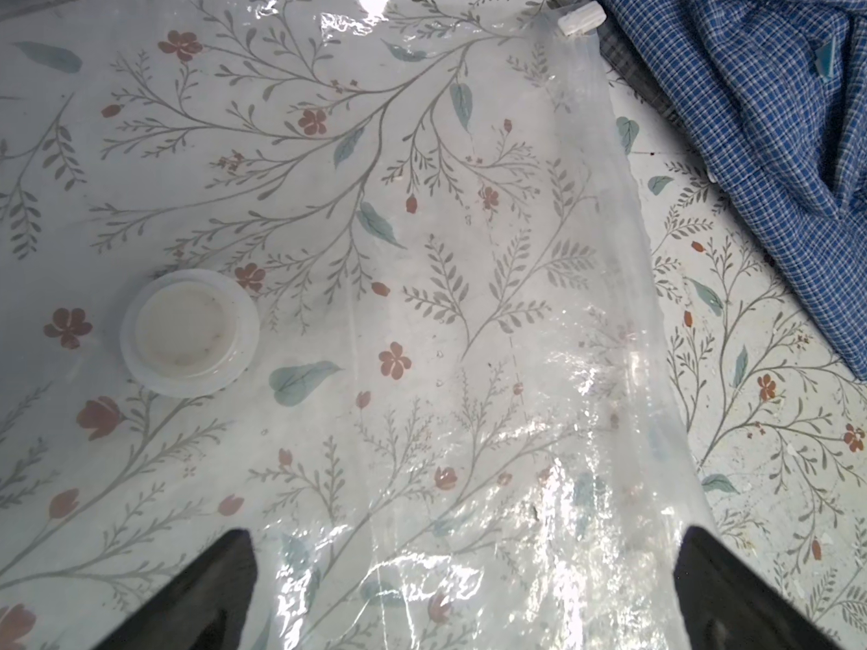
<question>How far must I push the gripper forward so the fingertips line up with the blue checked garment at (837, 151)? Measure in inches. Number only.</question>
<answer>9.1</answer>
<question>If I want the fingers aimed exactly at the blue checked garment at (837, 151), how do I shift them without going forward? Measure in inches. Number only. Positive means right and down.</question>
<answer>[+9.6, -1.7]</answer>
